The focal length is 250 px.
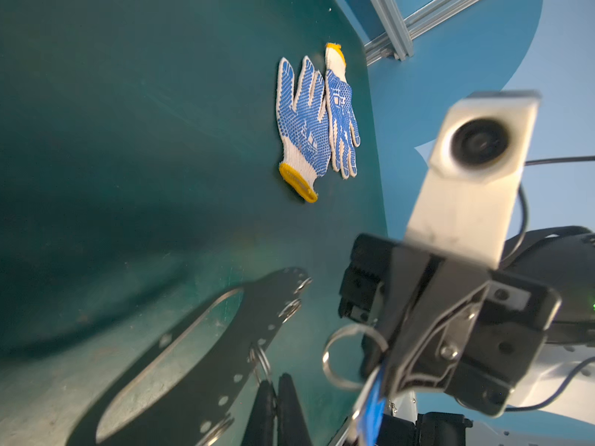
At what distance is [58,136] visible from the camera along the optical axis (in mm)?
140

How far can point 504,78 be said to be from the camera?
587mm

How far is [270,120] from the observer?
0.315 m

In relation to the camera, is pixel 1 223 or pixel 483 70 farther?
pixel 483 70

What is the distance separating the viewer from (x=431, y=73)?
65.3 centimetres

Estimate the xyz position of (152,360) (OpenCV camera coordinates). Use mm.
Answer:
(-102, 90, 158)

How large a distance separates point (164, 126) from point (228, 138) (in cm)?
6.6

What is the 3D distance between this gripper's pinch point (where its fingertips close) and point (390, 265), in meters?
0.091

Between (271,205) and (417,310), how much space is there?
0.665 ft

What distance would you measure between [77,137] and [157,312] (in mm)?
117

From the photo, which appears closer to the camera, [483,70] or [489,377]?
[489,377]

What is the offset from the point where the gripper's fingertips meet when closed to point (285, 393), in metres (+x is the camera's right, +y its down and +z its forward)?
(0.006, -0.007, -0.009)

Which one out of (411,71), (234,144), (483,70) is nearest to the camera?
(234,144)

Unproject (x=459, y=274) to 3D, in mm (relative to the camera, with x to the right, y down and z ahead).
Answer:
(81, 25, 134)

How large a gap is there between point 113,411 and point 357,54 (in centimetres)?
72.6

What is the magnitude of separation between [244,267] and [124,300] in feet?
0.360

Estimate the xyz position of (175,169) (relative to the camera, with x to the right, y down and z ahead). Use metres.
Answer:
(-0.100, -0.039, 0.198)

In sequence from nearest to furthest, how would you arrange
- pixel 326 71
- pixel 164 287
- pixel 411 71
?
pixel 164 287, pixel 326 71, pixel 411 71

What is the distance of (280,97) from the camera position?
33.1 centimetres

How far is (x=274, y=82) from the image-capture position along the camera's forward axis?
1.092 ft

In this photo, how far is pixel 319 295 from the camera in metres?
0.350

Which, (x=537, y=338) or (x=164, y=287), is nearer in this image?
(x=537, y=338)

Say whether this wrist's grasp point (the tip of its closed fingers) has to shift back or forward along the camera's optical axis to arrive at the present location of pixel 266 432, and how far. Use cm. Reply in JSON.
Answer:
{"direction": "back", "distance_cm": 2.5}

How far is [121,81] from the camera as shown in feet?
0.575

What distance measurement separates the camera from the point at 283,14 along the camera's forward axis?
0.376 meters

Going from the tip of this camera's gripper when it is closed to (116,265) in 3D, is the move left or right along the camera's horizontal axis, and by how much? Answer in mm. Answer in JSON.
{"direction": "left", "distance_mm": 109}

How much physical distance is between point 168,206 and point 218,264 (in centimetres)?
6.3
